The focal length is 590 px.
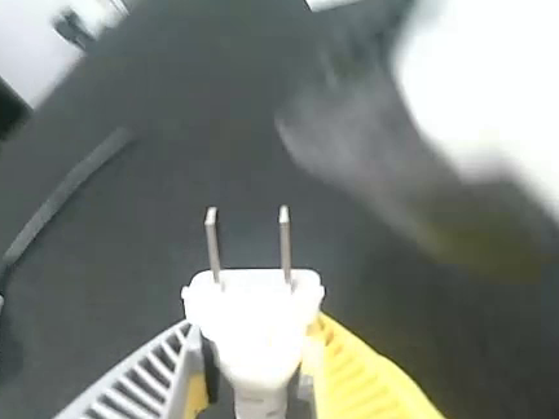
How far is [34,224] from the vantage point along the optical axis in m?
0.35

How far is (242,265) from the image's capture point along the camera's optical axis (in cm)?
27.5

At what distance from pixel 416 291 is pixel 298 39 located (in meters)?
0.18

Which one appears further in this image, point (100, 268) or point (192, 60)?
point (192, 60)

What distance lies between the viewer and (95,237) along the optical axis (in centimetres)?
32.2

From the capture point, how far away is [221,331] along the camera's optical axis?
0.12 meters

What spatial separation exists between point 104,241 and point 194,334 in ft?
0.71

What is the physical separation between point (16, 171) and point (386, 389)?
348 mm

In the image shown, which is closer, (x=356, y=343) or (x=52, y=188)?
(x=356, y=343)

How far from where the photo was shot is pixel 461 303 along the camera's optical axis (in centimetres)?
22.8

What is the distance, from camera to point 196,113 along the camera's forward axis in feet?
1.14

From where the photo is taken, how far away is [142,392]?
9.8 centimetres

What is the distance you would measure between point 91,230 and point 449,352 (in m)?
0.20

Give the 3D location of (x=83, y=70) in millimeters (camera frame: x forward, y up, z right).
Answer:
(419, 99, -139)

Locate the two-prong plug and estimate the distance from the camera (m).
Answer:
(252,307), 0.116 m

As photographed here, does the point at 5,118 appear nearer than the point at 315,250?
No

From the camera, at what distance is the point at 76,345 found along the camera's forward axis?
0.28 meters

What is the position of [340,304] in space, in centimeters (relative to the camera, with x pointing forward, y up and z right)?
(24.5, -4.0, 2.6)
